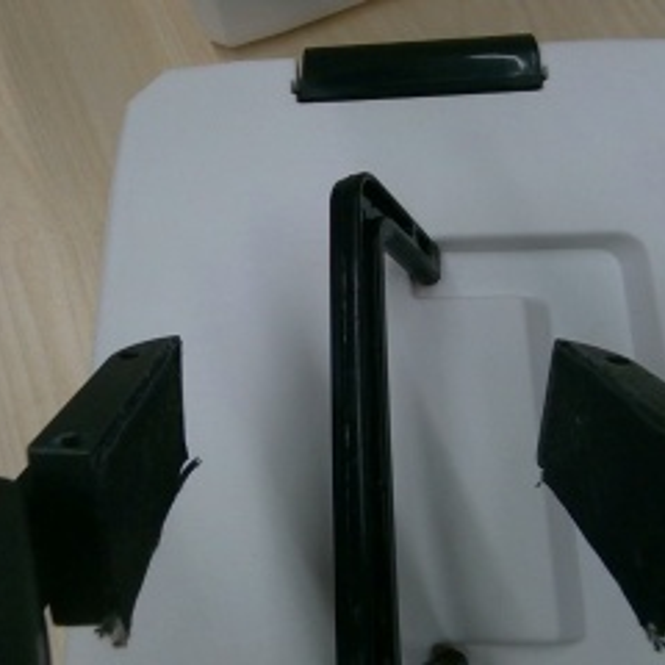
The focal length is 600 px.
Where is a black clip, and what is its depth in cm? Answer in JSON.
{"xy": [419, 67], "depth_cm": 17.0}
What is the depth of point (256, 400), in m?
0.15
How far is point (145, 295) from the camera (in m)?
0.16
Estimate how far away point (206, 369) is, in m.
0.15
